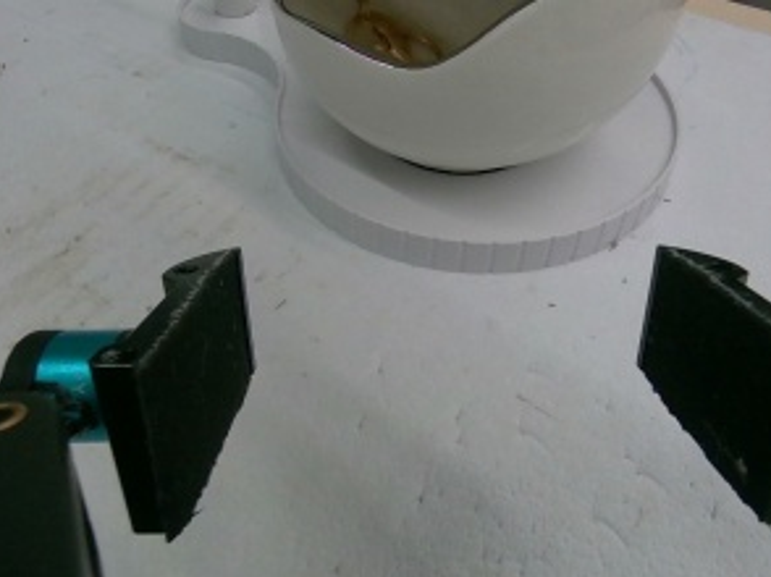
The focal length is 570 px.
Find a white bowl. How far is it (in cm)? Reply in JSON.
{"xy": [507, 72], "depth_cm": 15.1}
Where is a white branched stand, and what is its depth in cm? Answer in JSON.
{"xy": [525, 216], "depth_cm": 20.1}
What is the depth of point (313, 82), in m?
0.18
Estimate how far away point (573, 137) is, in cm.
18.4
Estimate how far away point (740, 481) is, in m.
0.09
